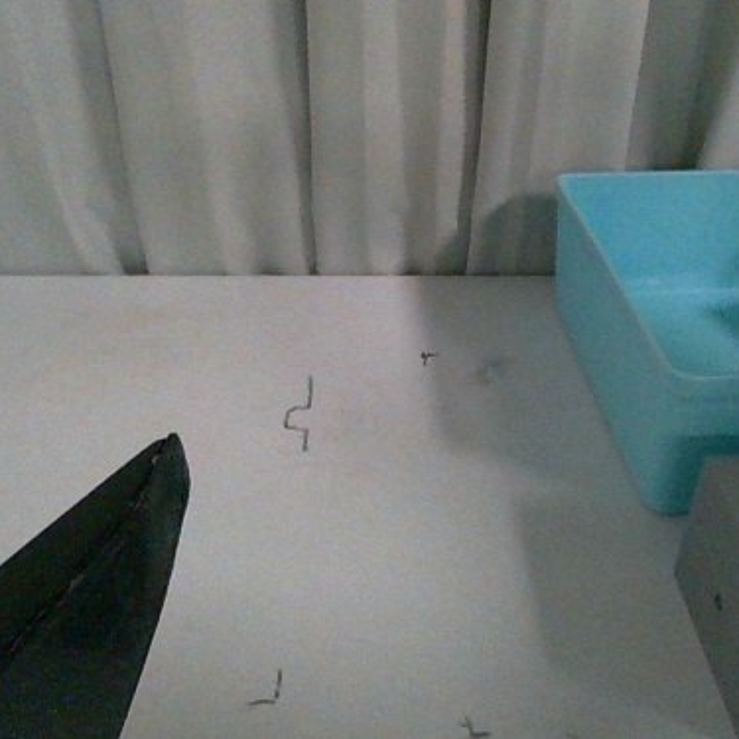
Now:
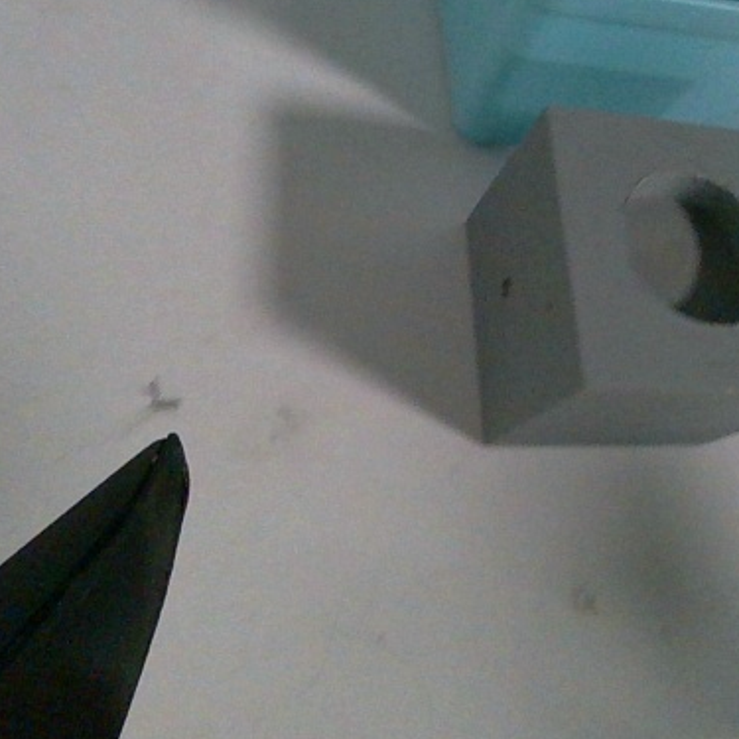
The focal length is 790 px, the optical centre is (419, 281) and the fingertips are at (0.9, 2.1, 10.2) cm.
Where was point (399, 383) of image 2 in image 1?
[655, 702]
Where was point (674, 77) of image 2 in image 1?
out of view
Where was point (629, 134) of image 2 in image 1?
out of view
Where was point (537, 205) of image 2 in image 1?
[722, 529]
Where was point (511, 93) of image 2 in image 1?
[678, 466]
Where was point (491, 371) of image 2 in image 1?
[728, 679]
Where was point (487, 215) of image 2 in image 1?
[688, 557]
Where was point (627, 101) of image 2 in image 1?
out of view
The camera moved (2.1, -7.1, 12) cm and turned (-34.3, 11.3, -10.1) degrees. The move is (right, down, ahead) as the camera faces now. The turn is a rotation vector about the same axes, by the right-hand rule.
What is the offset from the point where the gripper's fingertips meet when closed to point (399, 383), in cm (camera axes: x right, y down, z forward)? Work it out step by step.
Match in image 1: (655, 702)
Lens distortion: small
Corrected for the turn = (655, 702) rotated by (34.3, -11.3, 10.1) degrees = (445, 207)
Parallax in y = 207 - 383 = -176 px
Pixels from centre = 207 - 281 = -74 px
Depth = (focal length * move down - pixels from centre * move ahead) / parallax = (790 * (-7.1) - (-74) * 12) / (-176) = (-5609 - (-888)) / (-176) = -4721 / (-176) = 26.8 cm
Right of the camera = (x - centre x) * depth / focal length = (399 - 419) * 26.8 / 790 = -0.7 cm
Down from the camera = (y - centre y) * depth / focal length = (383 - 281) * 26.8 / 790 = 3.5 cm
Offset = (right, down, depth) - fingertips = (-0.7, 3.5, 26.8) - (0.9, 2.1, 10.2) = (-1.6, 1.4, 16.6) cm
Would closing now pinch that exact spot? no
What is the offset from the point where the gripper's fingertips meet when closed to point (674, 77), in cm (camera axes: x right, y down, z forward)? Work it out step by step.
Match in image 1: out of view, so can't triangulate
Depth by eye: about 28.3 cm
Right of the camera = (x - centre x) * depth / focal length = (674 - 419) * 28.3 / 790 = 9.1 cm
Down from the camera = (y - centre y) * depth / focal length = (77 - 281) * 28.3 / 790 = -7.3 cm
Offset = (right, down, depth) - fingertips = (9.1, -7.3, 28.3) - (0.9, 2.1, 10.2) = (8.2, -9.4, 18.1) cm
Would closing now pinch that exact spot? no
